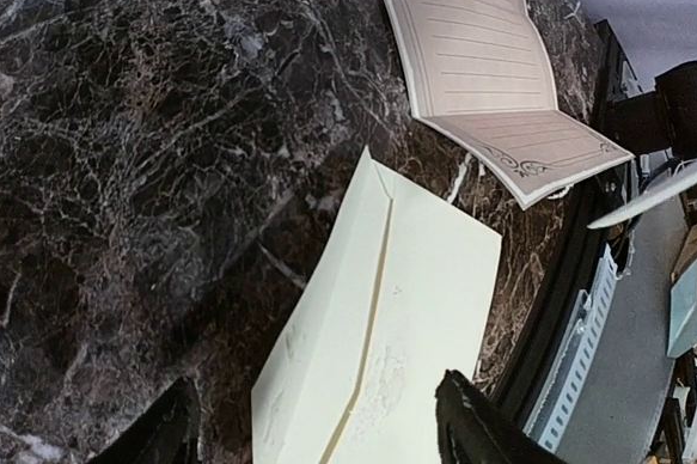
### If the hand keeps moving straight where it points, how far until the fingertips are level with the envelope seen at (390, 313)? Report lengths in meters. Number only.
0.085

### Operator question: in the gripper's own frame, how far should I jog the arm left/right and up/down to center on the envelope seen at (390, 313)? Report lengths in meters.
right 0.036, down 0.051

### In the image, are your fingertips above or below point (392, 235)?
below

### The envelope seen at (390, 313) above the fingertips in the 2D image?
yes

